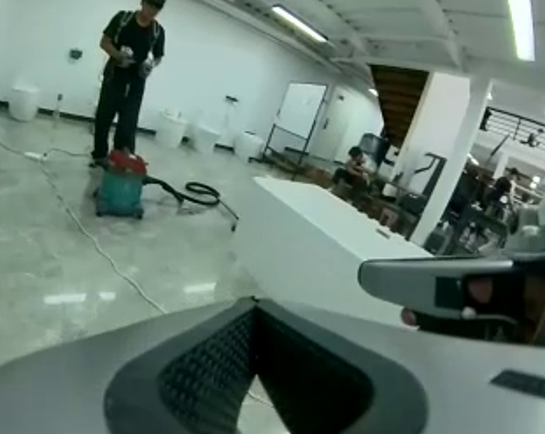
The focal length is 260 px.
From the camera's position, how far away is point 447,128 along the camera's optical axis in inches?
159.24

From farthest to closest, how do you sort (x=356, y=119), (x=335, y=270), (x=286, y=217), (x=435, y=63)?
(x=356, y=119) > (x=435, y=63) > (x=286, y=217) > (x=335, y=270)

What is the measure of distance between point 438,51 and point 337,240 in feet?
13.390

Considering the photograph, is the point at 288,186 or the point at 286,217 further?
the point at 288,186

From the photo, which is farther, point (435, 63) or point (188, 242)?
point (435, 63)

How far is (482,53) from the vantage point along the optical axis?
2784mm

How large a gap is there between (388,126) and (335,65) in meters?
1.929

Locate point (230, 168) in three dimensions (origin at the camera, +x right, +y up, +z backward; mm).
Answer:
(-680, 772, -4190)

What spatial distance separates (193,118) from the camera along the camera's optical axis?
461.9cm

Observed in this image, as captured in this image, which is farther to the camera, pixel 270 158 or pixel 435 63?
pixel 270 158

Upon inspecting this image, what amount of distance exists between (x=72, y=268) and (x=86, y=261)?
0.323ft

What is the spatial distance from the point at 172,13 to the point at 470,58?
190.34 inches

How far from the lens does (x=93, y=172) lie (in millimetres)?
2190

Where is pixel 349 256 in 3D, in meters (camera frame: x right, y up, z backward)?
(0.358, -0.188, -1.233)

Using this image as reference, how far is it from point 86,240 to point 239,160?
3.867 meters

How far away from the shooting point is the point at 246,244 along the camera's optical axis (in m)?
1.846

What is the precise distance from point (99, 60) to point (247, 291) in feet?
13.518

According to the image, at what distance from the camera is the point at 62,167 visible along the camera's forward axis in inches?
78.99

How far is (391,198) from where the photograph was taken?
4164mm

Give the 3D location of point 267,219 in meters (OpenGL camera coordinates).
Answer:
(-0.033, -0.019, -1.682)

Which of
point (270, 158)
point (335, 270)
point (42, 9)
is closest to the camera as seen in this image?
point (335, 270)

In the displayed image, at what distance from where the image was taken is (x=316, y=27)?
3.847m

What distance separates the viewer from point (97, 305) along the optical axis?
106.4 cm
